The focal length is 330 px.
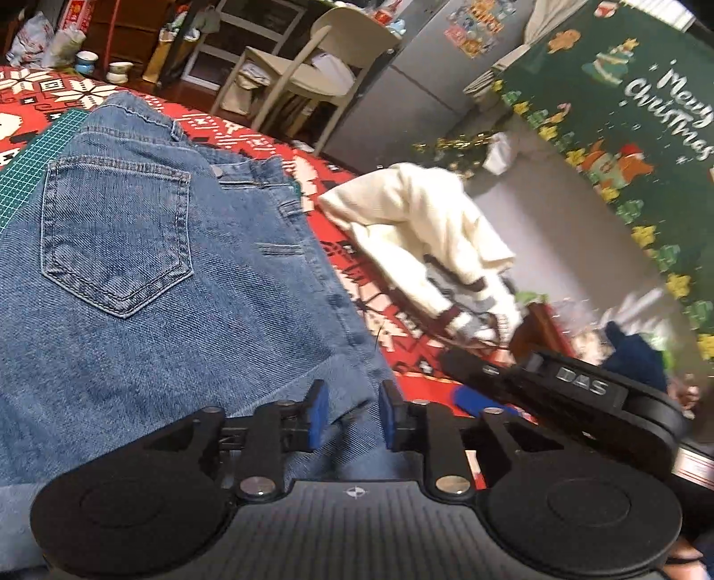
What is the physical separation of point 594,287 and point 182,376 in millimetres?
1180

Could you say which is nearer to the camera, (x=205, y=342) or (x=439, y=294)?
(x=205, y=342)

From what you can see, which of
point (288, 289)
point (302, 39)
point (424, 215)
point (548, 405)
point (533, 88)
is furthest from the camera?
point (302, 39)

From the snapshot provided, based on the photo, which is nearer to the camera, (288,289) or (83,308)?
(83,308)

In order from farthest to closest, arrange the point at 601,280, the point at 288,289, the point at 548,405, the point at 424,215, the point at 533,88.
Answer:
the point at 533,88
the point at 601,280
the point at 424,215
the point at 288,289
the point at 548,405

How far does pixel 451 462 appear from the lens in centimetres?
7.0

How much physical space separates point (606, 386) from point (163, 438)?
0.153 metres

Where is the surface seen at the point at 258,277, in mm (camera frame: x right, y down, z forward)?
(-70, -24, 230)

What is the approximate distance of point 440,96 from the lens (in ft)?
4.556

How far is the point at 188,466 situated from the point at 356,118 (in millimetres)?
1723

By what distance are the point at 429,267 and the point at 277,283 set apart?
0.569 feet

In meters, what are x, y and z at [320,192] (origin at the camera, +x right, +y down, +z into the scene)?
(-0.043, -0.142, 0.378)

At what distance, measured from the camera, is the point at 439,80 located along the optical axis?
1.313 metres

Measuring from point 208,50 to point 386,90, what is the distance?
1017mm

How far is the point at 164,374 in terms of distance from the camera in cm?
15.2

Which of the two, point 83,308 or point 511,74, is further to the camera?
point 511,74

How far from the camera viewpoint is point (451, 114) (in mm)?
1476

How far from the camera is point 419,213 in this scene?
320 millimetres

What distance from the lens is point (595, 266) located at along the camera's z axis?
917mm

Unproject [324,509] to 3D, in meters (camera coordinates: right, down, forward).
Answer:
(-0.006, 0.037, 0.054)

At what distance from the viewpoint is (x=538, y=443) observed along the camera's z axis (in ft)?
0.255

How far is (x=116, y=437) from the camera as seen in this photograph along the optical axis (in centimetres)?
11.9

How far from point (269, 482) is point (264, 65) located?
1.238 meters
